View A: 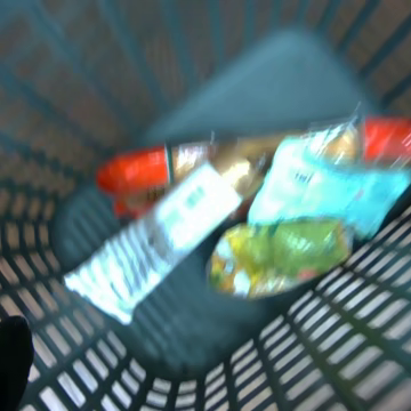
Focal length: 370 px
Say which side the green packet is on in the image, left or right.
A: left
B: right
B
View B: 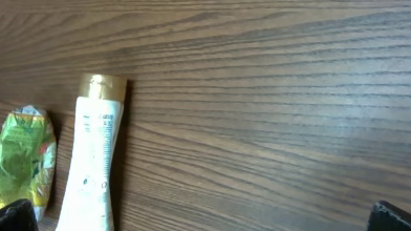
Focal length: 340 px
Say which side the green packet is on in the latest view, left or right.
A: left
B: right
A
